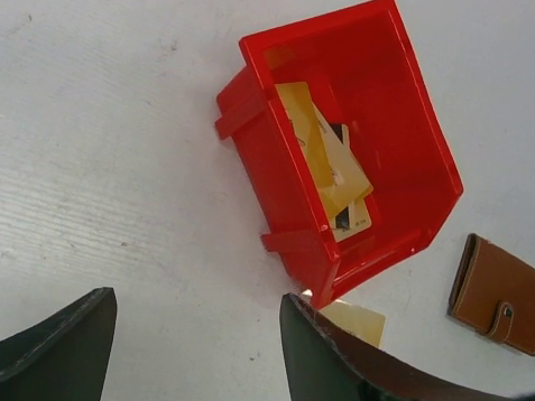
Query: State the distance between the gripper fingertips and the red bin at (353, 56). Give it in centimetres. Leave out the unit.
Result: 25.1
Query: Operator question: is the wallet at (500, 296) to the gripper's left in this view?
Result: No
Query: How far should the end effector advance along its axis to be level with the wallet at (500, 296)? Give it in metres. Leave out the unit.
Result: 0.142
